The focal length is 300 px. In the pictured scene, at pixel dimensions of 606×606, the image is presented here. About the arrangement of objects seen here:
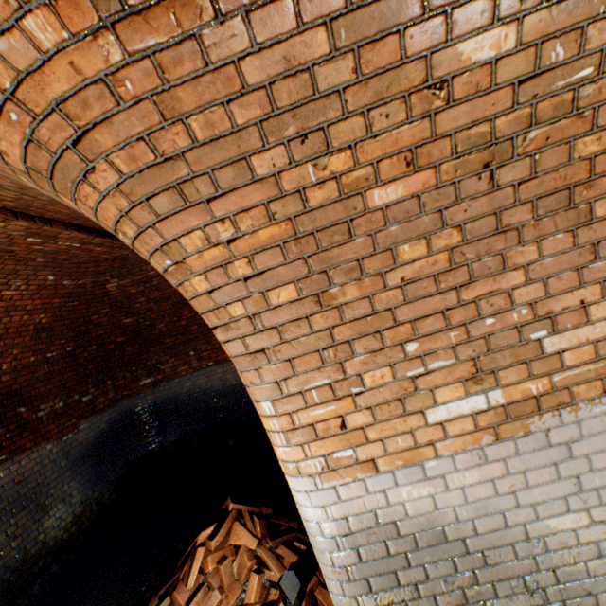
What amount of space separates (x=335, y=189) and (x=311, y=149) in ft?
0.60

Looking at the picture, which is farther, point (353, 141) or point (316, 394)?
point (316, 394)

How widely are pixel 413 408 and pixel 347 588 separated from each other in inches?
43.1

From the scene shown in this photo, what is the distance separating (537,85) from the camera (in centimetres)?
113

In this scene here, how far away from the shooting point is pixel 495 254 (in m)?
1.39

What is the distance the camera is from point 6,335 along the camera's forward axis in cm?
436

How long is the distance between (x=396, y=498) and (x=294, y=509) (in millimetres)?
2580

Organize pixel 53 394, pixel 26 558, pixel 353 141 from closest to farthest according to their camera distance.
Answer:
pixel 353 141 < pixel 26 558 < pixel 53 394

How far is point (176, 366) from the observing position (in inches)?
272

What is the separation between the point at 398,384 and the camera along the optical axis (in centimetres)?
153

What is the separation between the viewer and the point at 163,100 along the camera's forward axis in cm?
103

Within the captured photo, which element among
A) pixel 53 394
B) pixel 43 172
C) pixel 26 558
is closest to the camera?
pixel 43 172

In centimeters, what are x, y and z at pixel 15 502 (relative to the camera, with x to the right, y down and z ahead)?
(-408, 283, 430)

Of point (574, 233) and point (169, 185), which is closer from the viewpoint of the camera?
point (169, 185)

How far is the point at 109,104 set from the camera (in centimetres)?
102

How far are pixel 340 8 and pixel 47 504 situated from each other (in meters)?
6.84

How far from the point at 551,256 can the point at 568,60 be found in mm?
746

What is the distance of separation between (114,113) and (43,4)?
28 centimetres

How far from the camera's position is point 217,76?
1.01m

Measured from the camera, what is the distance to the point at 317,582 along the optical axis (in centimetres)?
276

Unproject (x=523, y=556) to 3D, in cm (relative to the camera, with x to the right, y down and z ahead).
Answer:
(115, 132, 158)

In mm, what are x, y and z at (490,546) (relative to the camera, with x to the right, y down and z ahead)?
(987, 1280, 1591)

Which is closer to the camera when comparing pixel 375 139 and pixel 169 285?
pixel 375 139
